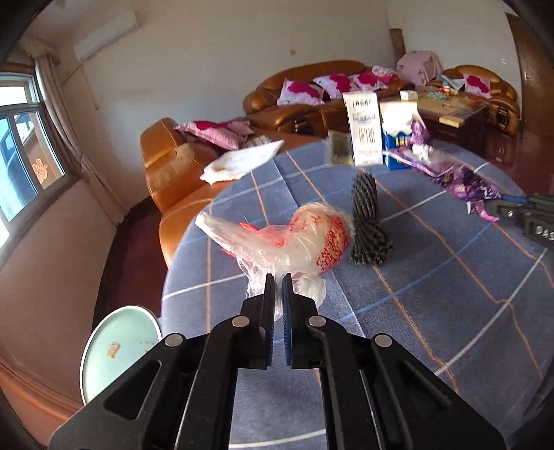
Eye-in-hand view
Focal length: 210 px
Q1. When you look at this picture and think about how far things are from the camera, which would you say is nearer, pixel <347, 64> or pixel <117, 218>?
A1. pixel <117, 218>

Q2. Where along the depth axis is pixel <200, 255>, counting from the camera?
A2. 282 mm

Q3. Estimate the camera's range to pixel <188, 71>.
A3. 1810 mm

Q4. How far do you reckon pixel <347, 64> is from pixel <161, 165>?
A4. 2789 mm

